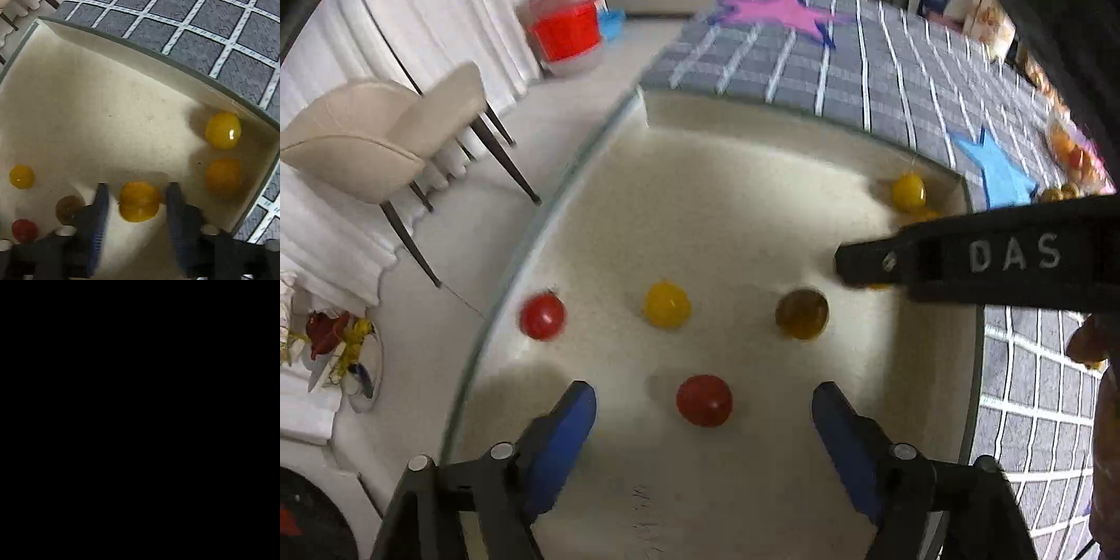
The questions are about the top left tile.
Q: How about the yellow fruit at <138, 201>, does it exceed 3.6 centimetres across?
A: no
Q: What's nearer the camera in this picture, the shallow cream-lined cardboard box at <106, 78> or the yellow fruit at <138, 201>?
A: yellow fruit
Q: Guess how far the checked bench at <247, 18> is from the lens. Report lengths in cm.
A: 13.5
